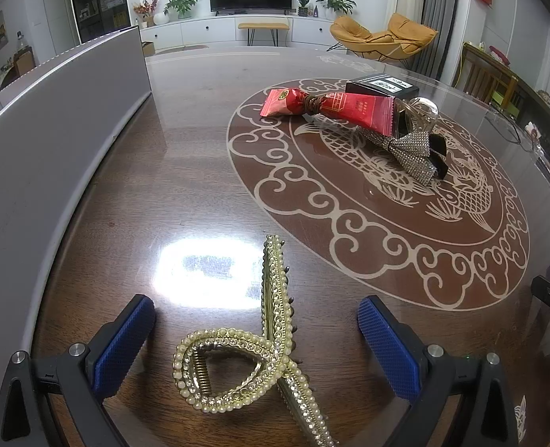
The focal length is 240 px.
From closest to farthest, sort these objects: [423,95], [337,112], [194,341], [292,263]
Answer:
[194,341] < [292,263] < [337,112] < [423,95]

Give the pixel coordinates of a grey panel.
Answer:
[34,143]

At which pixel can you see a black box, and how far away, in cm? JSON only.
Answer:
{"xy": [381, 86], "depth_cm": 20.2}

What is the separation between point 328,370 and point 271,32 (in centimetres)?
267.3

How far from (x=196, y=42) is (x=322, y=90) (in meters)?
2.61

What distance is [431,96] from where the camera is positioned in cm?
31.9

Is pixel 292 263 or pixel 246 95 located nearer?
pixel 292 263

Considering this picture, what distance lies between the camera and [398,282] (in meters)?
0.12

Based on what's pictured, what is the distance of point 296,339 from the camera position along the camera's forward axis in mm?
100

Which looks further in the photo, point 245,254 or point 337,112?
point 337,112

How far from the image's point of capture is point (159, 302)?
0.344 feet

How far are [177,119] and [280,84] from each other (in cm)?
13.7

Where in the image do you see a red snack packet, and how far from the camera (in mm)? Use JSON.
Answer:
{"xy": [324, 107], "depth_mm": 191}

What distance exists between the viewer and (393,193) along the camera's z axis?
0.527 ft

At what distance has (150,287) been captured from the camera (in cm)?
10.9

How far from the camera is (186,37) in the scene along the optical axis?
6.263 feet

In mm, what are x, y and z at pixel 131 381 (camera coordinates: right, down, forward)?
(-64, 74, 80)

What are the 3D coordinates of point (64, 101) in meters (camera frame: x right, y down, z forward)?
(-0.153, -0.092, 0.111)

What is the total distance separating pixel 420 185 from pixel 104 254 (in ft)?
0.75

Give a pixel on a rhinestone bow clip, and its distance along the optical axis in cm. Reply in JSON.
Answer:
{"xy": [411, 151], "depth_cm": 16.3}

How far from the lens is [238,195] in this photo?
0.15m
